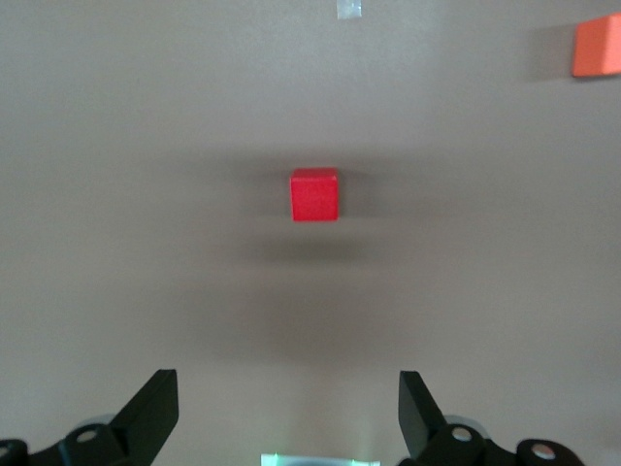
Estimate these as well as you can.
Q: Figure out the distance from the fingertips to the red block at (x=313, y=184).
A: ~253 mm
